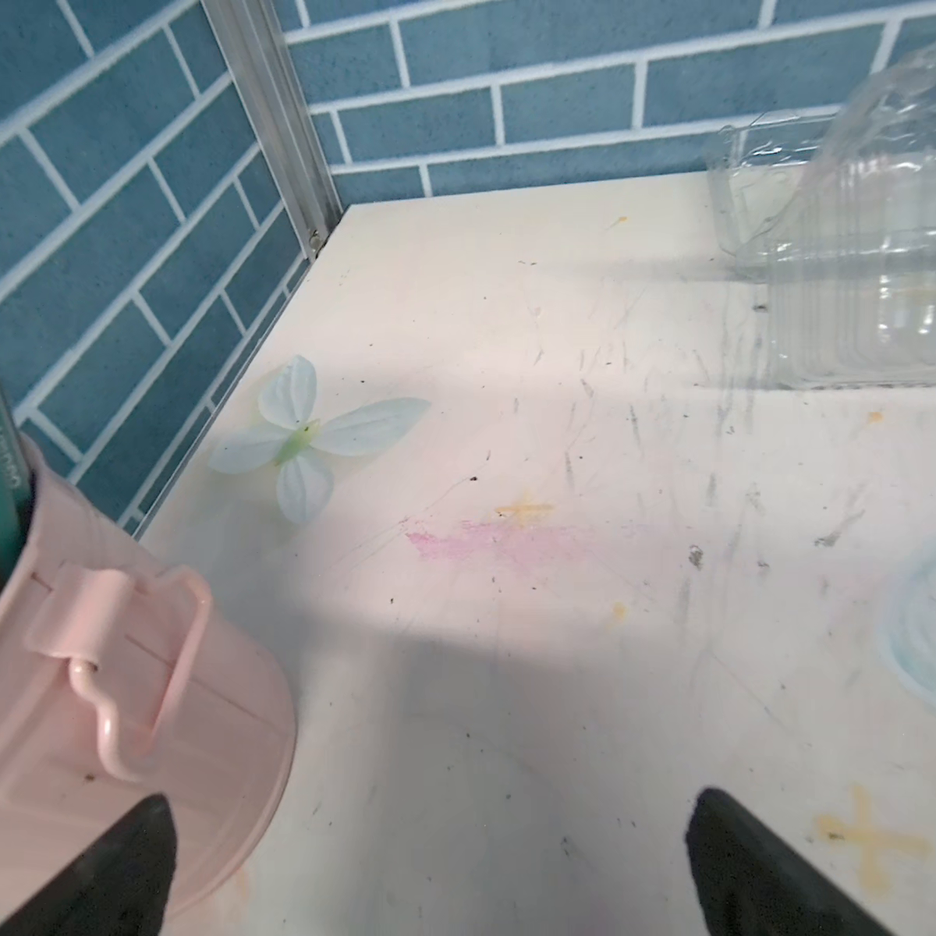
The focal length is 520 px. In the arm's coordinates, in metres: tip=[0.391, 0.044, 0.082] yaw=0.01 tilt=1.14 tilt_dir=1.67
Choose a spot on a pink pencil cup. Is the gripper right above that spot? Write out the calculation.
Pink pencil cup: pixel (25, 731)
Spot straight below the gripper: (485, 844)
Error right in the image ≈ -0.069 m
Error up in the image ≈ 0.008 m
Image right, in the arm's axes = (cos(yaw), sin(yaw)) = (cos(0.01), sin(0.01)) = (1.000, 0.010)
Image up, in the arm's axes = (-sin(yaw), cos(yaw)) = (-0.010, 1.000)
Move = error right × image right + error up × image up = -0.069 × (1.000, 0.010) + 0.008 × (-0.010, 1.000) = (-0.069, 0.007) m
Target = tip + move = (0.391, 0.044) + (-0.069, 0.007) = (0.322, 0.051) m
Distance to move = √((-0.069)² + 0.007²) = 0.069 m
Lined up (within 0.02 m)? 0.069 ≥ 0.02, so no
